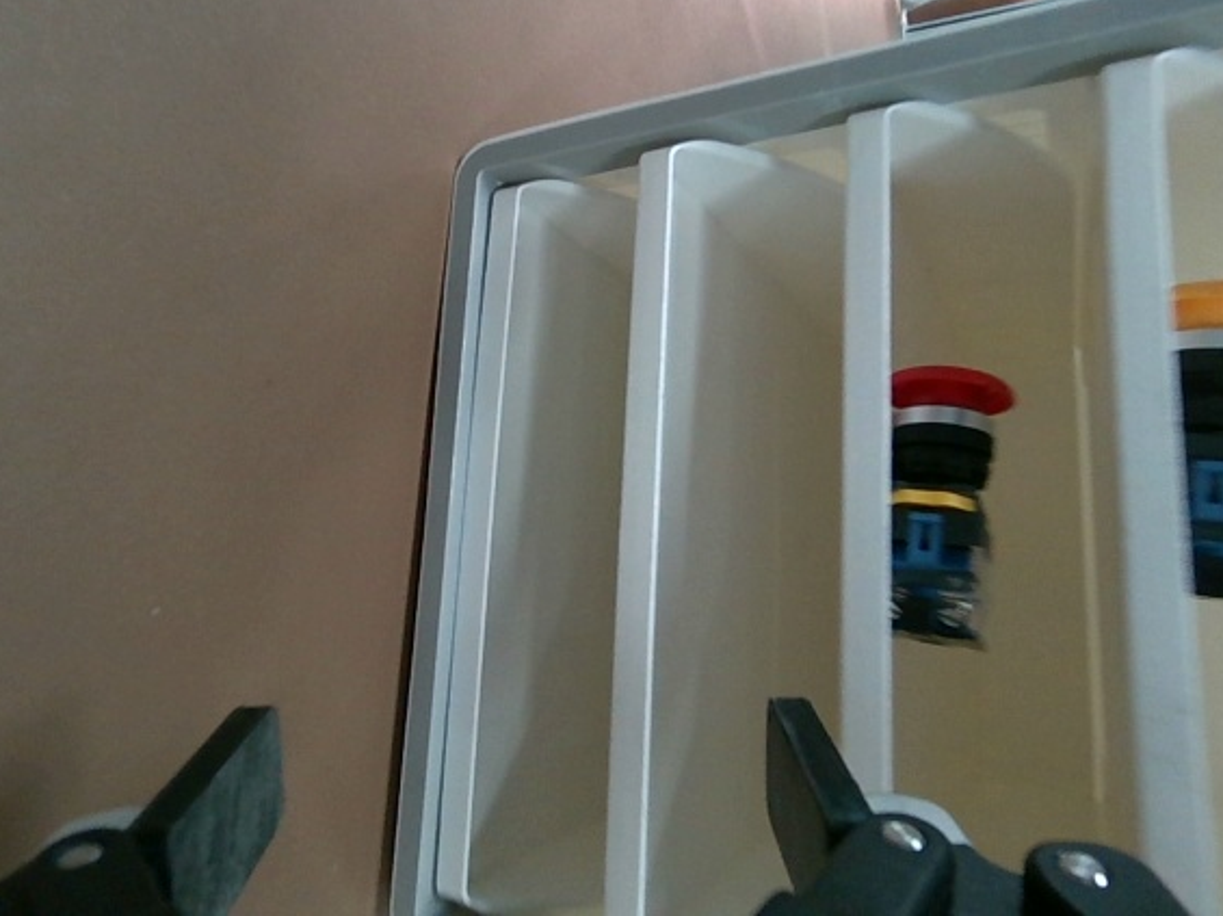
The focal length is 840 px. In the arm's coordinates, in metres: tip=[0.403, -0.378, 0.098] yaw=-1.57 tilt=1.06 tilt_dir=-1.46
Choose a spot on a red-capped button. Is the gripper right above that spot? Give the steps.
Red-capped button: pixel (936, 384)
Going straight down, the gripper lands at: (186, 652)
Offset right in the image ≈ 0.125 m
Offset up in the image ≈ 0.067 m
Image right, in the arm's axes = (cos(yaw), sin(yaw)) = (cos(-1.57), sin(-1.57)) = (0.001, -1.000)
Image up, in the arm's axes = (-sin(yaw), cos(yaw)) = (1.000, 0.001)
Move = offset right × image right + offset up × image up = 0.125 × (0.001, -1.000) + 0.067 × (1.000, 0.001) = (0.067, -0.125) m
Goal = tip + move = (0.403, -0.378) + (0.067, -0.125) = (0.470, -0.503) m
Length of the move = √(0.067² + (-0.125)²) = 0.142 m
Lined up (within 0.02 m)? 0.142 ≥ 0.02, so no
